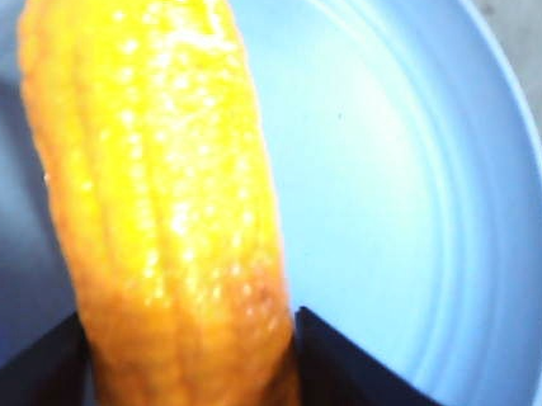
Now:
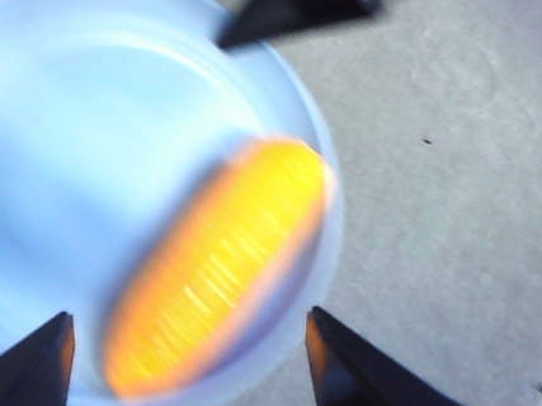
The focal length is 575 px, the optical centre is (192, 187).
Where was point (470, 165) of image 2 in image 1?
out of view
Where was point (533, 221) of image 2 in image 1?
out of view
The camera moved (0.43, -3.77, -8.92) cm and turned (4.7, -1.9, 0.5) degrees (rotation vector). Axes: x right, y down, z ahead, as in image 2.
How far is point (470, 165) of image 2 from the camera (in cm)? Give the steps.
In image 1: out of view, so can't triangulate
Depth by eye ≈ 38.5 cm
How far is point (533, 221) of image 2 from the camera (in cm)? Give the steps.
In image 1: out of view, so can't triangulate
Depth by eye ≈ 38.0 cm
